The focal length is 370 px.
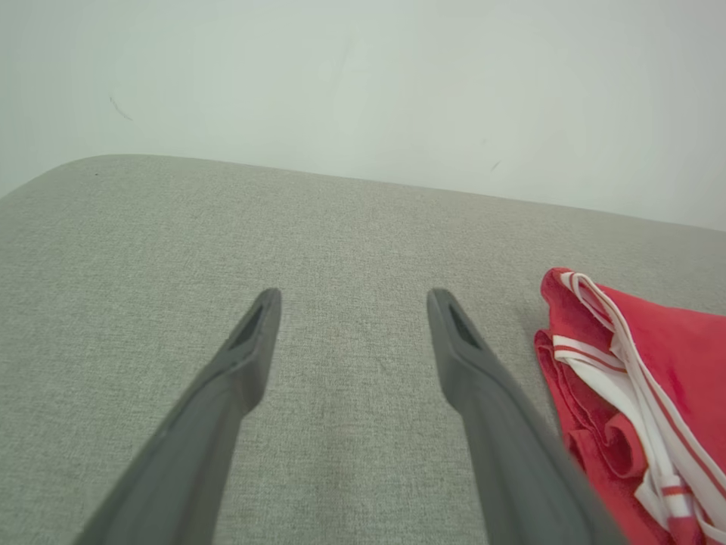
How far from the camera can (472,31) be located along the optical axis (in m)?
0.47

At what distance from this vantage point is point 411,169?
1.910ft

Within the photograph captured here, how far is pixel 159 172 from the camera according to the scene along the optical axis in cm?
37.9

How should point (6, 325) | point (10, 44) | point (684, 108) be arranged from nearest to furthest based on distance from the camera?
point (6, 325)
point (10, 44)
point (684, 108)

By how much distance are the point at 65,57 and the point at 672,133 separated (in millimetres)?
898

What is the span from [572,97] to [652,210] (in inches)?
11.39

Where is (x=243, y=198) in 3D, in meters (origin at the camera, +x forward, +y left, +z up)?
(0.346, 0.114, 0.071)

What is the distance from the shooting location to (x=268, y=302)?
9.8 centimetres

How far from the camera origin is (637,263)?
367 mm

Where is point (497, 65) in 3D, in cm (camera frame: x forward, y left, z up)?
(50.2, -18.5, 28.5)

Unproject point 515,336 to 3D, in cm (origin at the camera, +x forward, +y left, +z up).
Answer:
(25.2, -10.1, -4.3)

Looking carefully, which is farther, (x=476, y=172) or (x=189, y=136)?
(x=476, y=172)

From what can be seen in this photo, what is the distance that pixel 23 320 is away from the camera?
0.21 meters

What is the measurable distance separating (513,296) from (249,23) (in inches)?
17.72

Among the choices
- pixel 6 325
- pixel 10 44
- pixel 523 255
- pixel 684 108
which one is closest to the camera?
pixel 6 325

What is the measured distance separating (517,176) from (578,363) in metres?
0.46

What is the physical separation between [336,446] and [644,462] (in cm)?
14.7

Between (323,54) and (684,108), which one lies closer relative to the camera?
(323,54)

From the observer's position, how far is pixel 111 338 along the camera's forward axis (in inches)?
8.13

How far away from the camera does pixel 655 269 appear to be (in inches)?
14.32

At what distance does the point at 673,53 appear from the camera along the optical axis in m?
0.51

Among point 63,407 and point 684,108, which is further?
point 684,108

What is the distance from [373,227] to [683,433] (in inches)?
9.57
